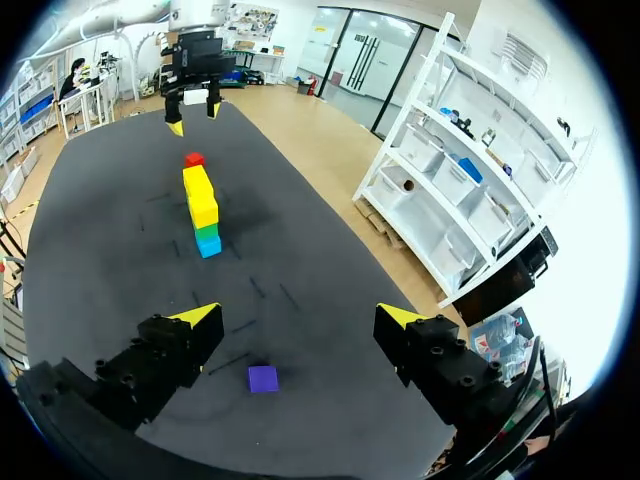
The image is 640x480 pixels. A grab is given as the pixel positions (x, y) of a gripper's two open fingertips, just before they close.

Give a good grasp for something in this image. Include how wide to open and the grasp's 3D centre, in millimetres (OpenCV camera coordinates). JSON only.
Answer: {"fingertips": [[182, 208], [218, 199]], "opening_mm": 54, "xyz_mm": [-145, -40, 264]}

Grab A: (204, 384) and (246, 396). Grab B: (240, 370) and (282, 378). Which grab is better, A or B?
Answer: B

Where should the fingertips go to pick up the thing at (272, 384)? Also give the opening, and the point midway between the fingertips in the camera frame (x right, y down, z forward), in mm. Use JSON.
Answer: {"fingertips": [[238, 378], [283, 378]], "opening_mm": 52, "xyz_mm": [-52, 169, 198]}

